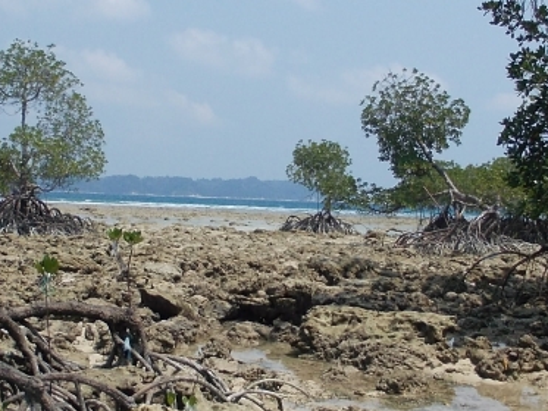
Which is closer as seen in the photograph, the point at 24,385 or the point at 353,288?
the point at 24,385

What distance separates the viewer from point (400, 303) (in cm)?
935

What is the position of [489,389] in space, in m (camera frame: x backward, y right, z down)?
(-6.34, 1.70, 1.46)

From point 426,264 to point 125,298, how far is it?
717 cm

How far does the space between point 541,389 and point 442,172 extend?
50.2 feet

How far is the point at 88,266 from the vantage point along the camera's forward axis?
10.7m

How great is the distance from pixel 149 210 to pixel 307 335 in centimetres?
4154

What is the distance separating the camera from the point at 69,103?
25.7 meters

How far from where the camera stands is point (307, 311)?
850 cm

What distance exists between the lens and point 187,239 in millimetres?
19657

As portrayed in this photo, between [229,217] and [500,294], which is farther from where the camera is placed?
[229,217]

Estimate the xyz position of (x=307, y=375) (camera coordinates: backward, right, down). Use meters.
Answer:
(-6.72, 0.28, 1.44)

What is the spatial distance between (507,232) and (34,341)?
1722cm

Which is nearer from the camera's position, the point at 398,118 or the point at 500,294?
the point at 500,294

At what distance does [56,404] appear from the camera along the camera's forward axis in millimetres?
3711

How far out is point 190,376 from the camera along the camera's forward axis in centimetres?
492

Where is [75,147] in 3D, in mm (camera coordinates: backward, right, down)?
(-25334, -6476, -1888)

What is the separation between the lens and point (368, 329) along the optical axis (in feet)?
25.4

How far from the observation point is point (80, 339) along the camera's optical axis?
23.2 feet

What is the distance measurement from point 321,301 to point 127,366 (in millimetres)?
4542

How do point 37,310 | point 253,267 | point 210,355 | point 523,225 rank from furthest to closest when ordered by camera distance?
point 523,225 → point 253,267 → point 210,355 → point 37,310

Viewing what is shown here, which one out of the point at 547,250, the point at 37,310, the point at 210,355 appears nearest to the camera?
the point at 37,310

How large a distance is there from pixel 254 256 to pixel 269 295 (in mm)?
6032
